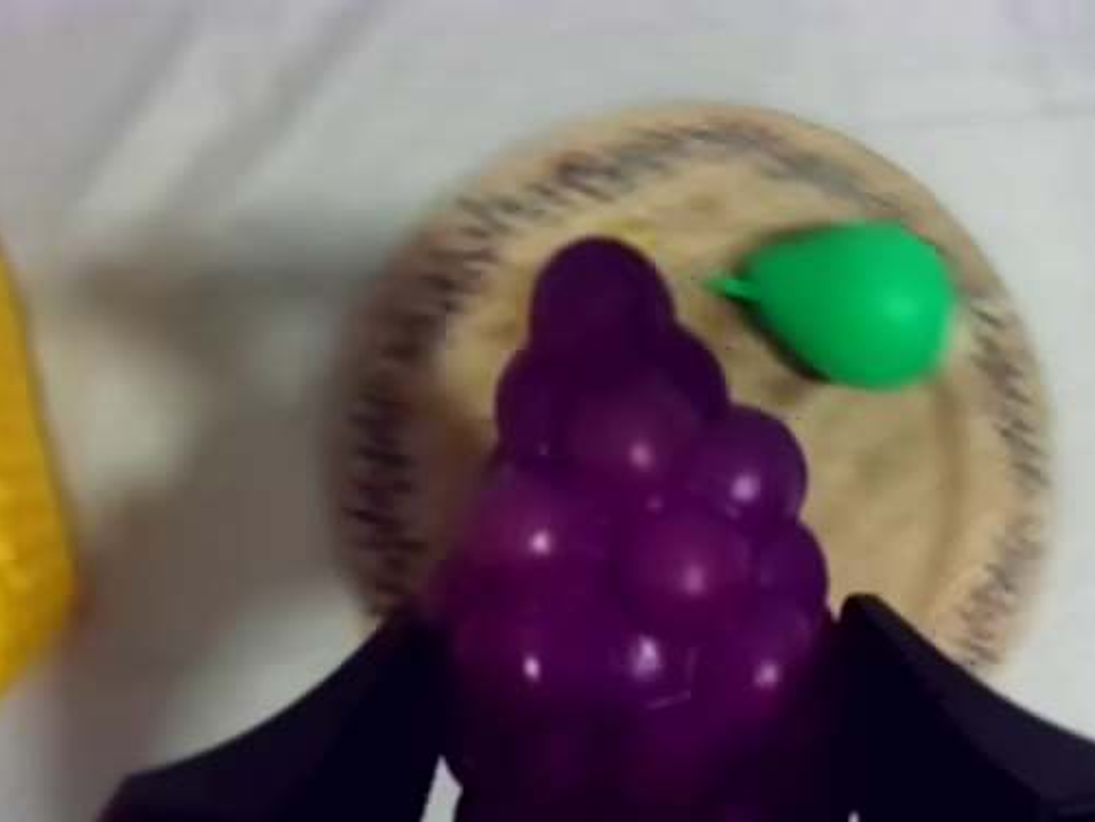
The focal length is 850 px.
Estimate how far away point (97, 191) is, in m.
0.333
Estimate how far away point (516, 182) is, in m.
0.358
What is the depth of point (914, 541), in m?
0.384
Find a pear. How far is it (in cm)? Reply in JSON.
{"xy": [851, 302], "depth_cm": 33.2}
